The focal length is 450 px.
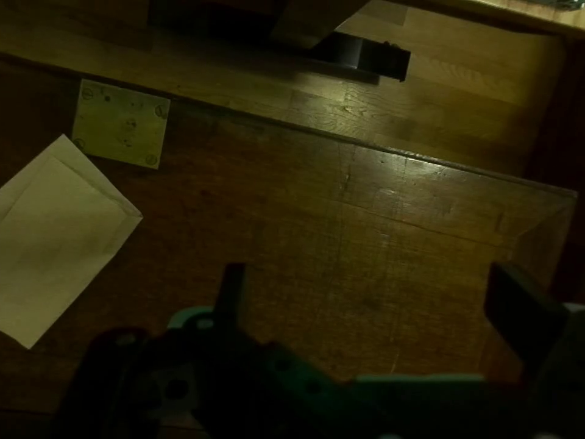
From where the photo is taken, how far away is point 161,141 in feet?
1.394

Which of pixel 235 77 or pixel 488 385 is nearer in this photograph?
pixel 488 385

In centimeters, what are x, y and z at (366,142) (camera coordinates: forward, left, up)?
(46.6, -7.7, 8.0)

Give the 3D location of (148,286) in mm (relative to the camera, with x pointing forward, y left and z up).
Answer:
(447, 145, -68)

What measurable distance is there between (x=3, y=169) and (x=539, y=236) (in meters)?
0.561

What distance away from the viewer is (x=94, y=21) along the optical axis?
1.082 meters

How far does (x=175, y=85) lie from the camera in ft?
3.731

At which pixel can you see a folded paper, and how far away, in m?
(46,243), 0.419 m

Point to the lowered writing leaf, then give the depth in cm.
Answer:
(406, 274), 49.5 cm

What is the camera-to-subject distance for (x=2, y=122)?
0.400 meters

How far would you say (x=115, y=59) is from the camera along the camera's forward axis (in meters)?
1.105

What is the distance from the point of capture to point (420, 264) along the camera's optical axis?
49.6 cm

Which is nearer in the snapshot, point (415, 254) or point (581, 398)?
point (581, 398)

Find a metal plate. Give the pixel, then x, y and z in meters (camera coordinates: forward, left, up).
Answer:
(122, 124), at (0.417, 0.159, 0.089)

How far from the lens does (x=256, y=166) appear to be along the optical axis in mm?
445

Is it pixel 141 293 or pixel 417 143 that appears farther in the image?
pixel 417 143

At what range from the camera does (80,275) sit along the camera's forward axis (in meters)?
0.429

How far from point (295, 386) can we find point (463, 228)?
455 millimetres

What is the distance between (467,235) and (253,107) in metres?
0.801

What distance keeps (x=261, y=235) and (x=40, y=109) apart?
0.235m
